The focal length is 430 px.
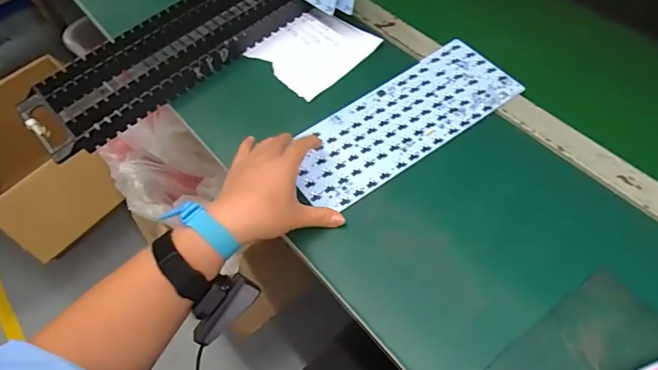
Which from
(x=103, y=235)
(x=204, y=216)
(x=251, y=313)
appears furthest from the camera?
(x=103, y=235)

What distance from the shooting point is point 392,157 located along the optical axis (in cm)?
51.4

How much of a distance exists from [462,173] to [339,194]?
0.469 feet

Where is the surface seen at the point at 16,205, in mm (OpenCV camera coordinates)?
(-774, 50, 1072)

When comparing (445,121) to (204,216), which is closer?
(204,216)

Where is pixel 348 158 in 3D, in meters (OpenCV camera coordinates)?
(0.023, -0.031, 0.517)

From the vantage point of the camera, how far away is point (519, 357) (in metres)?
0.39

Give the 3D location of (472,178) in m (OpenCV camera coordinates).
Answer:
(0.162, -0.007, 0.491)

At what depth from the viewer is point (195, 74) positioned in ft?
1.95

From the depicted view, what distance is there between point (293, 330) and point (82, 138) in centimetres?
75.0

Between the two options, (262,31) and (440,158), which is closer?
(440,158)

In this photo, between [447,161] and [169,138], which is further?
[169,138]

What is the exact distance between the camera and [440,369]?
1.296ft

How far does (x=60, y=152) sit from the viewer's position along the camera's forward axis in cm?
53.2

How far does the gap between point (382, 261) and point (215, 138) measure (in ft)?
0.87

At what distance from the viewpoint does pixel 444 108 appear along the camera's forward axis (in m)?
0.55

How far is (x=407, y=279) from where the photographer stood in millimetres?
442

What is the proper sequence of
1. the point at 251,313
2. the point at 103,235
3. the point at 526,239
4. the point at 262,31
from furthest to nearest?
the point at 103,235 > the point at 251,313 > the point at 262,31 > the point at 526,239

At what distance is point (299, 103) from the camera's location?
22.56 inches

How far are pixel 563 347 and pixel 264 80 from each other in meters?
0.47

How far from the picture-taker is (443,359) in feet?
1.31

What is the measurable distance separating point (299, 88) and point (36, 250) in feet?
3.05

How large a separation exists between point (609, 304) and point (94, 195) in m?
1.20
